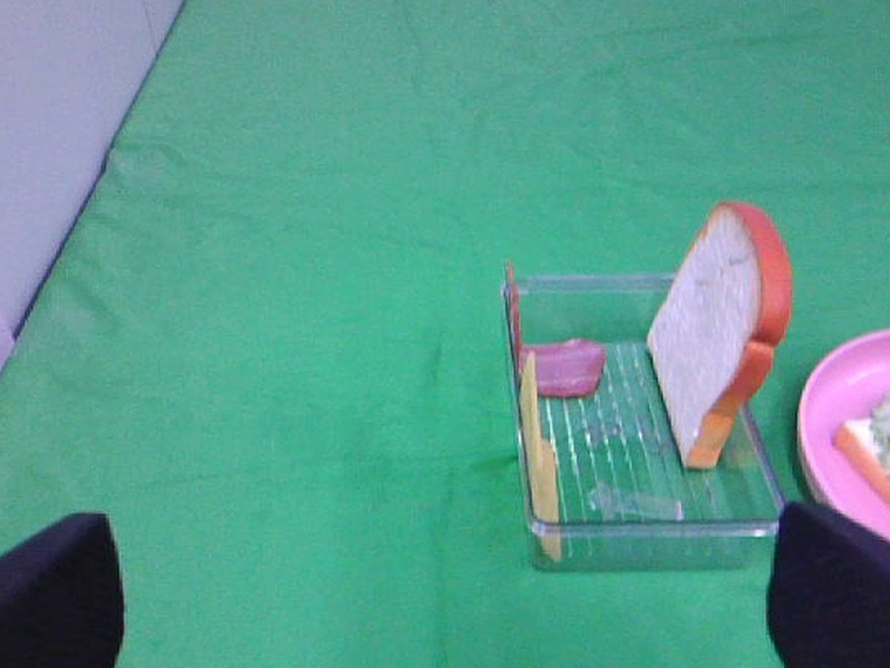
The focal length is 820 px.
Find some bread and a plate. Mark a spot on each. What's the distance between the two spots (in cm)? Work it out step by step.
Bread: at (718, 329), depth ≈ 46.0 cm
Plate: at (869, 365), depth ≈ 53.7 cm
Offset in the image plane ≈ 12.5 cm
Depth offset = 53.7 − 46.0 = 7.7 cm
Distance = √(offset in the image plane² + depth offset²) = √(12.5² + 7.7²) = 14.7 cm
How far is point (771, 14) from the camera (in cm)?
94.3
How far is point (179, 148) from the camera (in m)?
0.726
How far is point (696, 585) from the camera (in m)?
0.443
